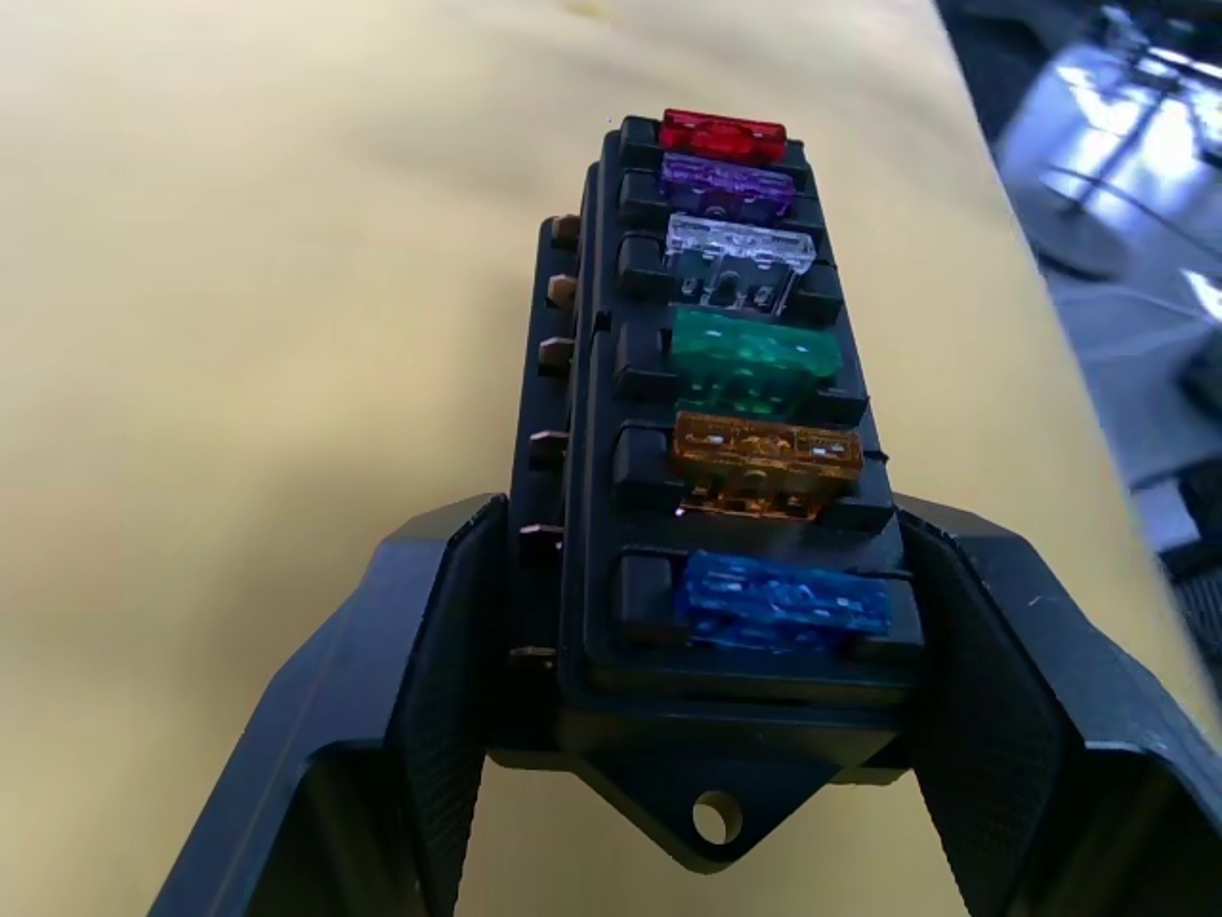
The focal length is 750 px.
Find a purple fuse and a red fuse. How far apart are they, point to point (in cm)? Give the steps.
Purple fuse: at (697, 186), depth ≈ 11.0 cm
Red fuse: at (690, 132), depth ≈ 12.2 cm
Difference in the image plane ≈ 1.3 cm
Depth difference = 12.2 − 11.0 = 1.2 cm
Total distance = √(difference in the image plane² + depth difference²) = √(1.3² + 1.2²) = 1.8 cm
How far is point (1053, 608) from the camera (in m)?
0.066
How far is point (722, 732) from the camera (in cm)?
7.4
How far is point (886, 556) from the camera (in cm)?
8.1
